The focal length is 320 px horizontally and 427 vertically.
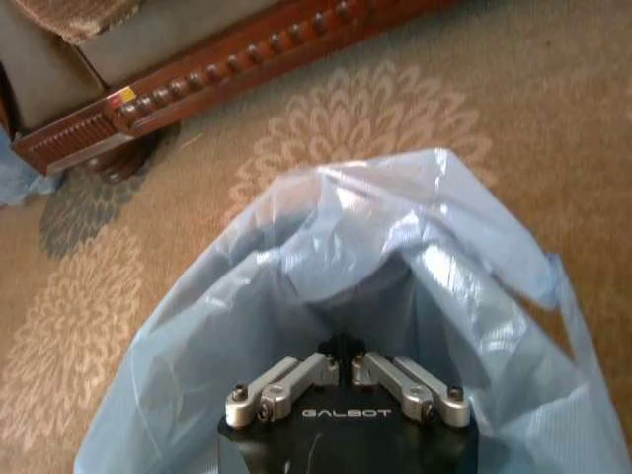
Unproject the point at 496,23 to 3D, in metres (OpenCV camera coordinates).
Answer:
(0.300, -0.280, 0.542)

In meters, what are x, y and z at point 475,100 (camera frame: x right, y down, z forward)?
(0.242, -0.166, 0.496)

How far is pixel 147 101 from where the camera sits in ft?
1.968

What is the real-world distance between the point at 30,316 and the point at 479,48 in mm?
953

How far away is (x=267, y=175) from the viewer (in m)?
0.597

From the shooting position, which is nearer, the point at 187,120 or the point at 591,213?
the point at 591,213

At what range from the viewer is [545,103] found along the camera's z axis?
1.474 ft

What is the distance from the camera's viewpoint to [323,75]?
654mm

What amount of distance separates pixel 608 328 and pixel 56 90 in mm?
863

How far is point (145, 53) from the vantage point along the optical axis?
553mm

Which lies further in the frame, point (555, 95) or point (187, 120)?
point (187, 120)

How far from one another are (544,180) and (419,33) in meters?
0.323

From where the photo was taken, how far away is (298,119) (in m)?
0.626

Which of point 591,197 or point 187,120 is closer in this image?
point 591,197

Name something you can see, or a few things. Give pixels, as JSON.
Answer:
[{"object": "garbage bag", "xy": [297, 257]}]

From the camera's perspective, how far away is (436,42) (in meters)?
0.575

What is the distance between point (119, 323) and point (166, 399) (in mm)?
513

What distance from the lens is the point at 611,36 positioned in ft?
1.481
